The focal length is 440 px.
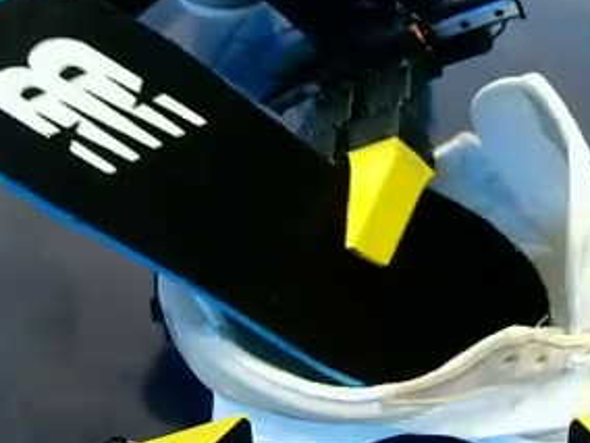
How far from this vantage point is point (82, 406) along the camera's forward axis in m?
0.22

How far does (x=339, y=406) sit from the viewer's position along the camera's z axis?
132 millimetres

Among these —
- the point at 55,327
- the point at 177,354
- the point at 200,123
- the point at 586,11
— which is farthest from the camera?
the point at 586,11

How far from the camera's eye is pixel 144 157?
0.346 feet

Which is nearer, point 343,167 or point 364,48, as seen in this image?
point 343,167

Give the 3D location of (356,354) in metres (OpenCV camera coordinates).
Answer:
(0.019, 0.042, 0.134)

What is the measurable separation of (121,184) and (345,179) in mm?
73

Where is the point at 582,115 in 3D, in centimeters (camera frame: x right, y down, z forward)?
(25.6, -10.6, 33.1)

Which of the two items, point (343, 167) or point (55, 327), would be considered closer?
point (343, 167)

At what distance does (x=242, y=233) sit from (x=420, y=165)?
0.218ft

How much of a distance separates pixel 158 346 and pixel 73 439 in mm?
79

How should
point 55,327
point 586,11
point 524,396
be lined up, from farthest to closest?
1. point 586,11
2. point 55,327
3. point 524,396

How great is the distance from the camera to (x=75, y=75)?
9.9cm

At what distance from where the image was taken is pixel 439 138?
12.57 inches

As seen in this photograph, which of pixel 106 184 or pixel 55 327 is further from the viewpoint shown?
pixel 55 327

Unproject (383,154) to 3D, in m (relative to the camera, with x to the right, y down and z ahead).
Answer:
(0.028, -0.022, 0.141)

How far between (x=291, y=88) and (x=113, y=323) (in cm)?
17.3

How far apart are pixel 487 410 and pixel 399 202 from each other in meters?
0.08

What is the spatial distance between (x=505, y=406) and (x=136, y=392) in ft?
0.63

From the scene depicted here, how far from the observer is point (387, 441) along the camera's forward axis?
190 mm

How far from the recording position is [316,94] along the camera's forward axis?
0.646 ft

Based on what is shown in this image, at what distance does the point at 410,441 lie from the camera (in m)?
0.19

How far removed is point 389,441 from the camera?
190 millimetres
